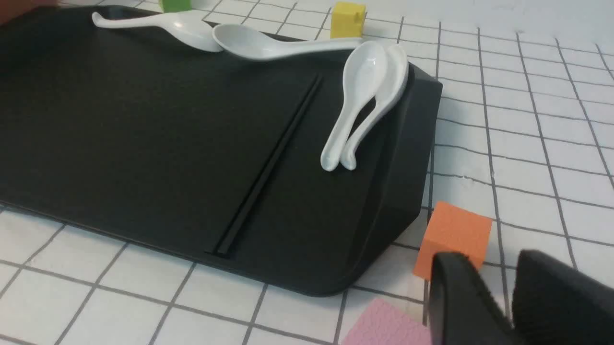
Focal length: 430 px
Input: Quick check: how far is the orange cube near (x=453, y=237) from the tray near (x=119, y=133)? Measure in meters. Round it. Digits only.
Output: 0.29
Input: Report the depth value at the tray near (x=119, y=133). Measure in meters. Round it. Digits only.
Output: 0.38
Input: Going by depth from the camera, is the orange cube near (x=453, y=237) the nearer one relative to the spot at (x=533, y=179)? Reply YES or NO.
Output: YES
Input: What's the depth to the spot at (x=75, y=182)? Measure in meters. Round it. Digits only.
Output: 0.33
Input: Depth estimate for the spot at (x=599, y=85), please. Measure in meters. Round it. Digits only.
Output: 0.49
Input: Determine whether the spot at (x=103, y=275) or the spot at (x=482, y=116) is closer to the camera.
Output: spot at (x=103, y=275)
Input: Quick one: depth of the spot at (x=401, y=261)? Measure in meters. Round it. Digits only.
Output: 0.29
